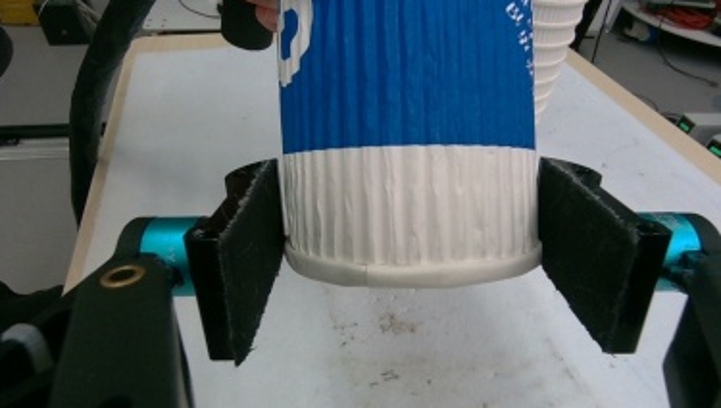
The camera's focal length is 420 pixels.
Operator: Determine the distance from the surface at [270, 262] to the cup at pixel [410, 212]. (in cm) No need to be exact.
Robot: ~4 centimeters
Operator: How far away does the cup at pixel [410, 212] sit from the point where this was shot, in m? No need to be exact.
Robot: ~0.08 meters
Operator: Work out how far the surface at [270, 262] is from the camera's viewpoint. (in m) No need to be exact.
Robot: ~0.10 meters
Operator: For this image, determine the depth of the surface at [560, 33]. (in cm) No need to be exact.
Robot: ~30 centimeters
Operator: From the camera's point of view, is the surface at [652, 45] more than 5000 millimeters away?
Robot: no
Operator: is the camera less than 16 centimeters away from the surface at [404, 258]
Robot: yes
